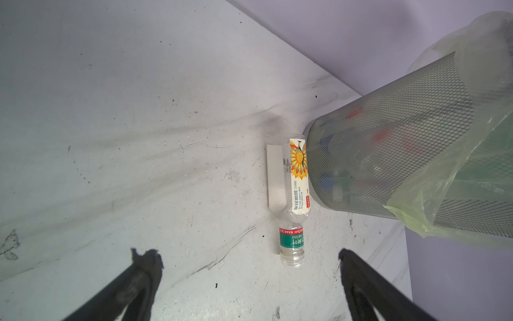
If the picture were flipped upside down, would the green-white label at [291, 236] be below the sunflower label at [298, 147]? Answer in JSON.
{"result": "no"}

Which of the gripper's sides, right or left, faces the green-white label at [291, 236] from the wrist camera's view? Answer in JSON.
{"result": "right"}

